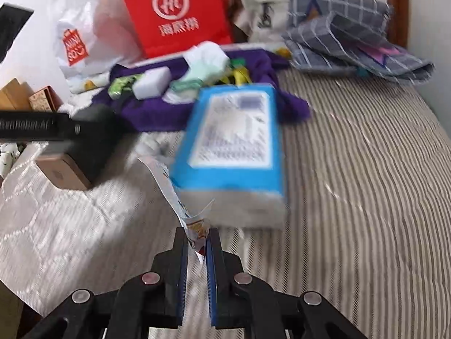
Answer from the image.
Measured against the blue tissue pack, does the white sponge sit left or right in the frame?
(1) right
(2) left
(2) left
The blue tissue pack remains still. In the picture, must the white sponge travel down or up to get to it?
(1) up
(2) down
(2) down
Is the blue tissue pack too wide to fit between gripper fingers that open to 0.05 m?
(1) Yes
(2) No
(1) Yes
